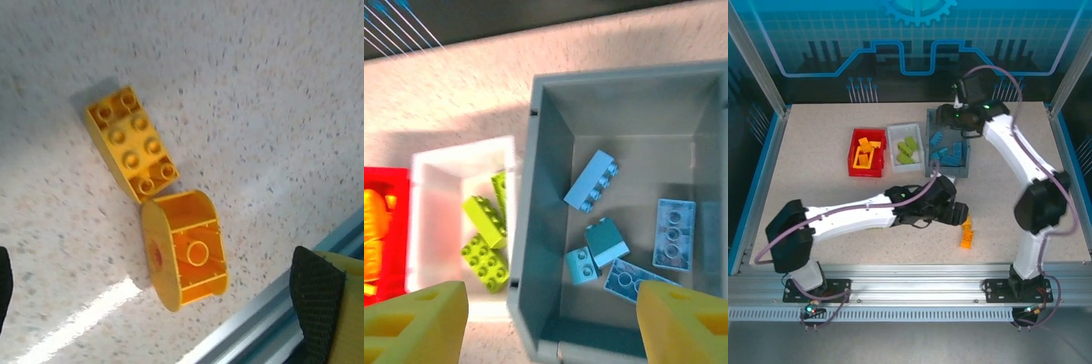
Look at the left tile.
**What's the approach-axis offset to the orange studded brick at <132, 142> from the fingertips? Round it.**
5 inches

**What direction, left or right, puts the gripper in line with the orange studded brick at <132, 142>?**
left

